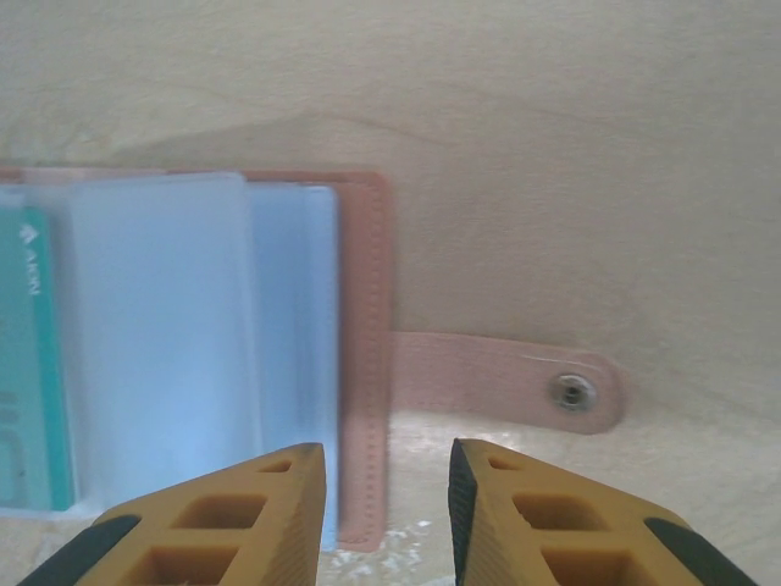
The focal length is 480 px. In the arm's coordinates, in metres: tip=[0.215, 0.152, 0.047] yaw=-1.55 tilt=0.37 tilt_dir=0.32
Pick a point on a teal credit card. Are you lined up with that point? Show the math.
Teal credit card: at (37, 481)
Going straight down, the gripper lands at: (407, 400)
Offset right in the picture ≈ -0.108 m
Offset up in the picture ≈ -0.027 m
Picture right, in the arm's axes = (cos(yaw), sin(yaw)) = (cos(-1.55), sin(-1.55)) = (0.021, -1.000)
Picture up, in the arm's axes = (-sin(yaw), cos(yaw)) = (1.000, 0.021)
Move = offset right * picture right + offset up * picture up = -0.108 * (0.021, -1.000) + (-0.027) * (1.000, 0.021) = (-0.029, 0.107) m
Target = tip + move = (0.215, 0.152) + (-0.029, 0.107) = (0.186, 0.259) m
Length of the move = sqrt((-0.029)^2 + 0.107^2) = 0.111 m
Lined up (within 0.02 m)? 0.111 >= 0.02, so no
